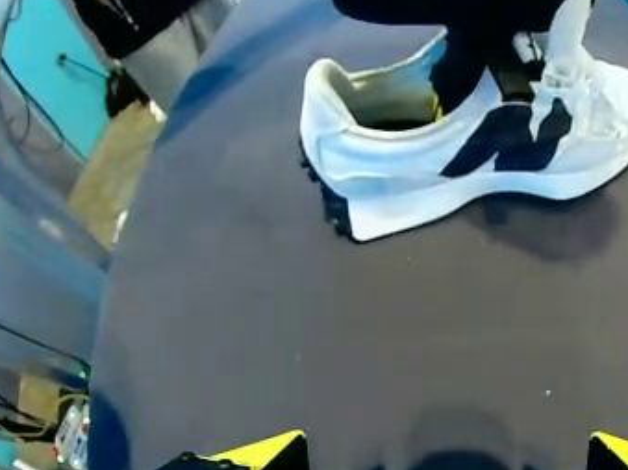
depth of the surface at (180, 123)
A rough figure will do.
Around 18 inches
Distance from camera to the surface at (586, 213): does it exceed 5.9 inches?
Yes
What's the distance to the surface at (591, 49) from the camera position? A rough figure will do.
Around 13 inches
